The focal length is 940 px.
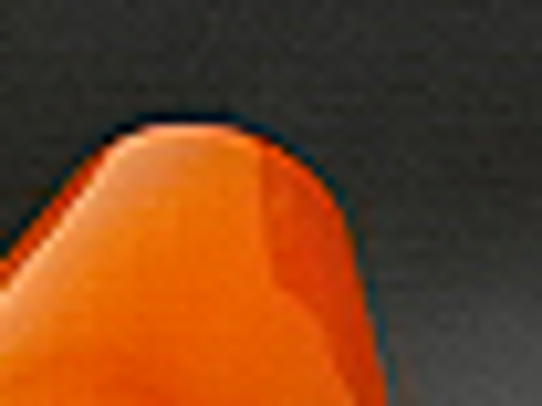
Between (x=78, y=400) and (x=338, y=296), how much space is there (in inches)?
2.31

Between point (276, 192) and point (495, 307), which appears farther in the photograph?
point (495, 307)

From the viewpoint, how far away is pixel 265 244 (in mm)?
139

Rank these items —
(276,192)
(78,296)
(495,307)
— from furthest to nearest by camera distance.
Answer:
1. (495,307)
2. (276,192)
3. (78,296)

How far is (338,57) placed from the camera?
0.430 meters

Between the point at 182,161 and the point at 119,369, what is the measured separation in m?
0.067

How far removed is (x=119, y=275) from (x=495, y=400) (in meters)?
0.296

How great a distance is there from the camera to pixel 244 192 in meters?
0.153

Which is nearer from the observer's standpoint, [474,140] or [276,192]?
[276,192]

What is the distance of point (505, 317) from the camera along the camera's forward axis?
391 millimetres

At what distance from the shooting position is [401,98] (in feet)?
1.373

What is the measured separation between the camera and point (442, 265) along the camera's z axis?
40.3 cm

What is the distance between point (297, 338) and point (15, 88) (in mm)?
443

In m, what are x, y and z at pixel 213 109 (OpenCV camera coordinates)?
(-0.029, -0.048, 0.478)

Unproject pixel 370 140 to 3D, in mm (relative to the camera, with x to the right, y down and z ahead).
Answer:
(44, -28, 420)

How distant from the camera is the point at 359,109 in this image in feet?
1.389

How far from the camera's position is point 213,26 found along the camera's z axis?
49.0 cm
